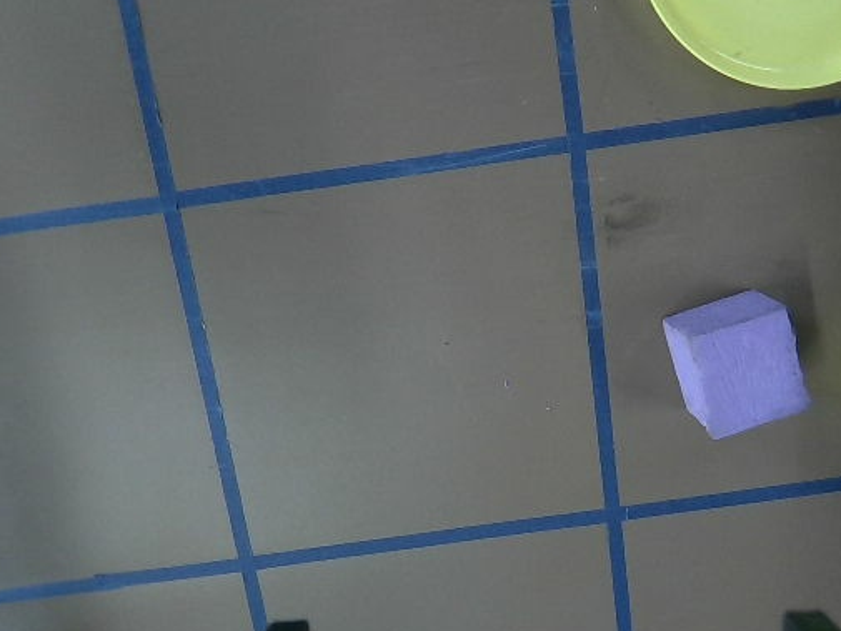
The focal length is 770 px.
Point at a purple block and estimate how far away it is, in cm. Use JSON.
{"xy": [733, 347], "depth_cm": 42.1}
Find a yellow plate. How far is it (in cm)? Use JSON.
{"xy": [781, 17], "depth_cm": 43.6}
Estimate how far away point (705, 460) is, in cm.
50.1
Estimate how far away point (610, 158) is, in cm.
45.7
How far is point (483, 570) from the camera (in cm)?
51.6
